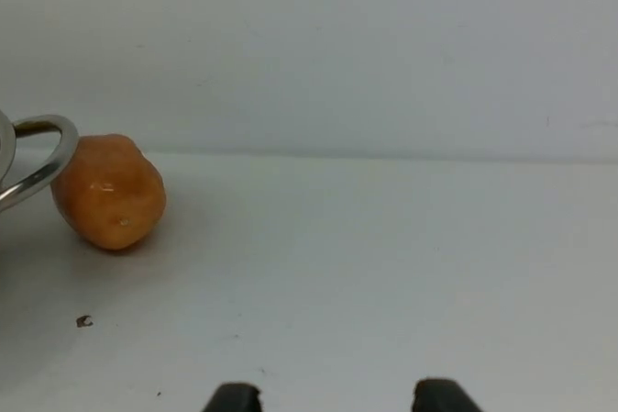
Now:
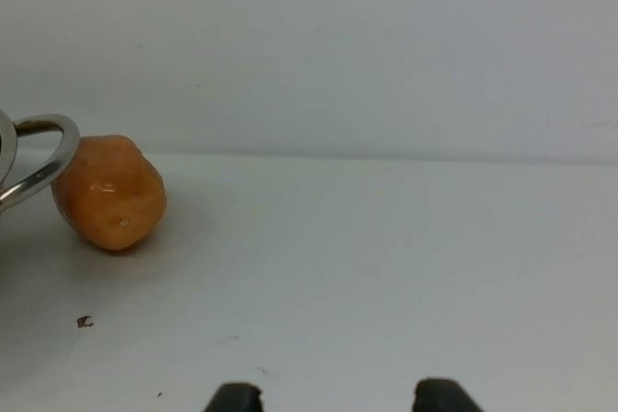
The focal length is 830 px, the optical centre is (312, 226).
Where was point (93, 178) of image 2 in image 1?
[92, 177]
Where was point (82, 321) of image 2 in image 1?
[81, 321]
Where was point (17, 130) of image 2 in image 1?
[16, 131]
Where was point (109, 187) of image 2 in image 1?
[109, 187]
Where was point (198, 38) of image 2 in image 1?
[197, 36]
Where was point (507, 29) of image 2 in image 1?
[507, 28]
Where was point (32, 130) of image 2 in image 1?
[31, 131]
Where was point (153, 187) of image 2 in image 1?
[153, 187]
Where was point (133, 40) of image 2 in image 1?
[132, 39]
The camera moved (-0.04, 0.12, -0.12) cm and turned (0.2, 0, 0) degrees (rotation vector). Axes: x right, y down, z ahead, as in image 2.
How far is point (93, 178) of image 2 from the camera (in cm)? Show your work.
Same point in image 1: (92, 177)
Lens distortion: small
Without the rotation = (92, 177) rotated by (-0.2, 0, 0) degrees = (92, 180)
Disparity in y = 180 - 178 = 2 px, too small to triangulate
Depth ≈ 44.9 cm
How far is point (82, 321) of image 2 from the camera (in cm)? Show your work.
Same point in image 1: (81, 321)
Lens distortion: small
Without the rotation = (81, 321) rotated by (-0.2, 0, 0) degrees = (81, 324)
Disparity in y = 324 - 321 = 3 px, too small to triangulate
Depth ≈ 43.1 cm
